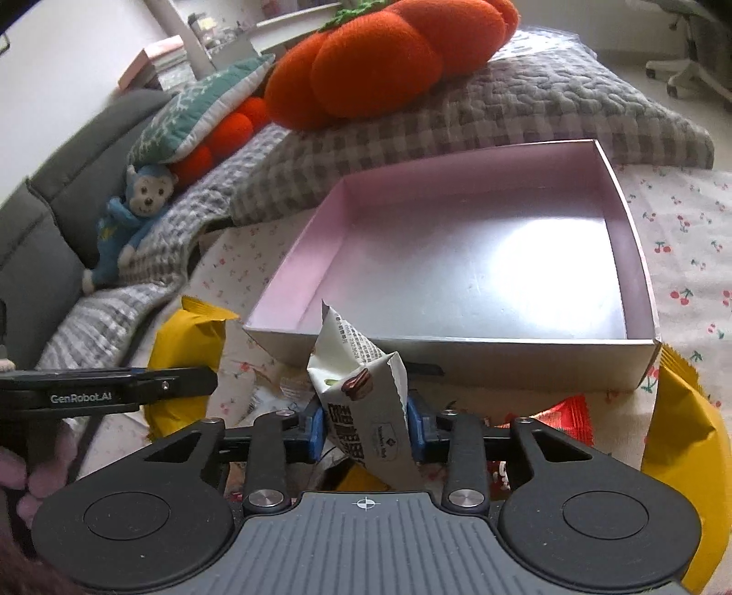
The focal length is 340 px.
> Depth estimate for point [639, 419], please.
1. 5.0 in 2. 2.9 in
1
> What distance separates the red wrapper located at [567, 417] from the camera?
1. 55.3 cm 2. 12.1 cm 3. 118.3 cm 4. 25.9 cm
2
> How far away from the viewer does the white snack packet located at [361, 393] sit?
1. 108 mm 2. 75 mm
1
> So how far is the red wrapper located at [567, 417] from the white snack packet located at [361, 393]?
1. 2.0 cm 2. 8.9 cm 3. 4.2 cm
2
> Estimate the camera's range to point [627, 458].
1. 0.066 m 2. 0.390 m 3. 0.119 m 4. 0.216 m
3
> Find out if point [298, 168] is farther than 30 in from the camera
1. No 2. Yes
1
